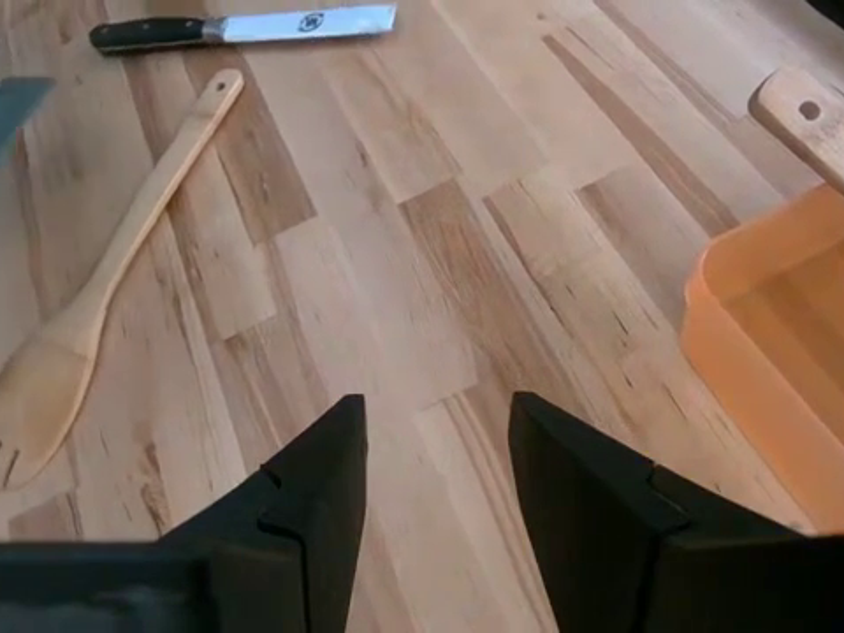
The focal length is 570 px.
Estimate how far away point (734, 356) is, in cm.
22.5
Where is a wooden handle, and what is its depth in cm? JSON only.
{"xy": [797, 106], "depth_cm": 21.5}
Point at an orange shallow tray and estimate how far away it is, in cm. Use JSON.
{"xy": [813, 327], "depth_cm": 26.4}
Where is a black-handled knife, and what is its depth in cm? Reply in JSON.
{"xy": [153, 34], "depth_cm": 42.6}
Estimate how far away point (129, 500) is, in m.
0.29
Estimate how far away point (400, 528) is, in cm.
26.5
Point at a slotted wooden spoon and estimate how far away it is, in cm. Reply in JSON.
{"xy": [36, 396], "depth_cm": 32.4}
